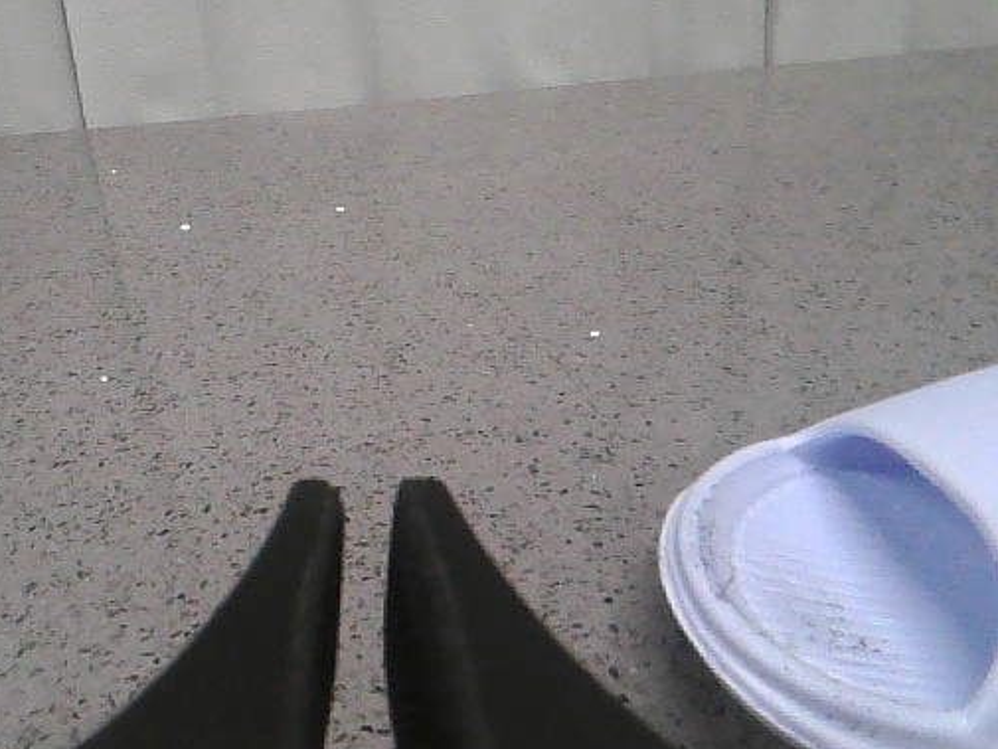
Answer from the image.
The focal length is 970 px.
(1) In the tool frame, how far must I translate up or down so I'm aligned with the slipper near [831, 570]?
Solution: It's 0.049m down in the gripper's frame.
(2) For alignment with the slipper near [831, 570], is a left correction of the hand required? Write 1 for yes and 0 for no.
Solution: 0
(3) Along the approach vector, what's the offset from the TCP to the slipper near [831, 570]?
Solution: Close to 0.060m.
